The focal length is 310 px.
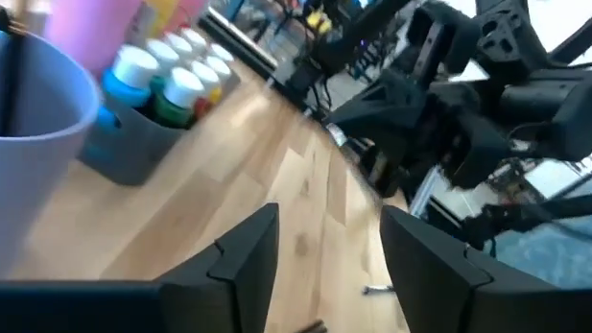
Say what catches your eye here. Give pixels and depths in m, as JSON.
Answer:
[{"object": "purple cup", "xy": [35, 145], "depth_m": 0.111}]

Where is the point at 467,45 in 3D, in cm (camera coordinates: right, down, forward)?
(12.6, -8.9, 22.4)

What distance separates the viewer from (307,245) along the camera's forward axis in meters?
0.386

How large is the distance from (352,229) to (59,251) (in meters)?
0.372

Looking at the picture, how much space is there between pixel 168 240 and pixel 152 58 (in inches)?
6.02

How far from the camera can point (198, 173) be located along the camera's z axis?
35.2 centimetres

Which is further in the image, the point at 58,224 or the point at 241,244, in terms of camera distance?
the point at 58,224

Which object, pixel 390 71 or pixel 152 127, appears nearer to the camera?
pixel 152 127

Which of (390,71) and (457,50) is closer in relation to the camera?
(457,50)

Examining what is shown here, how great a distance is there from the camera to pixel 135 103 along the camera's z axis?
9.90 inches

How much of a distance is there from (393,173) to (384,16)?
373 mm

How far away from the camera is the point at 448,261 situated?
2.52 inches

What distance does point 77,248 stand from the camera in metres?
0.218

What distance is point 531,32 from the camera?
299mm

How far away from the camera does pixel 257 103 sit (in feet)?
1.934

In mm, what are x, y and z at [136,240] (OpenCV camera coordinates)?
(-128, 60, 250)

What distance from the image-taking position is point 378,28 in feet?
1.896

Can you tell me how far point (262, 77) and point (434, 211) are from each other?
54.0 centimetres
